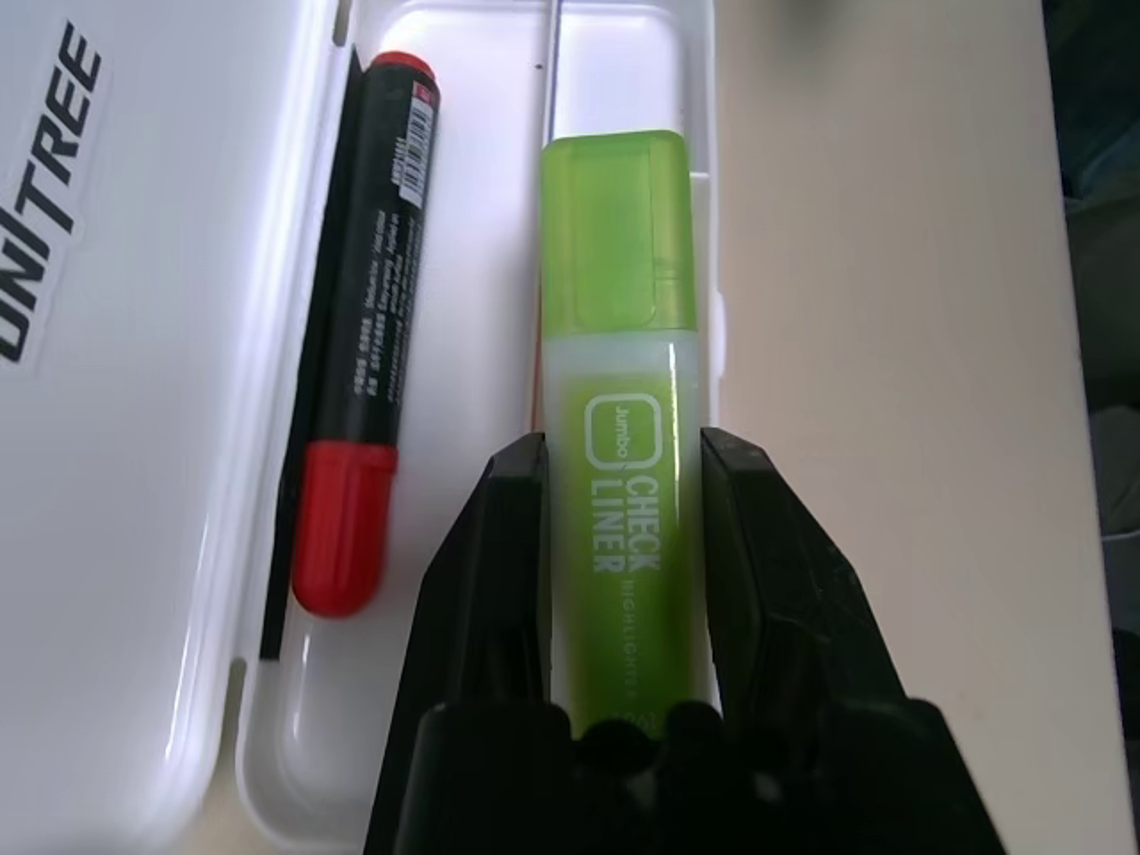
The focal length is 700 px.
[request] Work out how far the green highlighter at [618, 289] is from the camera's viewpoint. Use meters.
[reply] 0.108 meters
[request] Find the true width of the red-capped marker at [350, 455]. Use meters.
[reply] 0.016 meters
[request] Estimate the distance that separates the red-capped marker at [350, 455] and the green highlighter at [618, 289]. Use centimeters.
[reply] 6.3 centimeters
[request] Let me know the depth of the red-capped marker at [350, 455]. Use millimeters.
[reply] 136 millimeters
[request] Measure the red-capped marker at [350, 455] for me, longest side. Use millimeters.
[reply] 124 millimeters
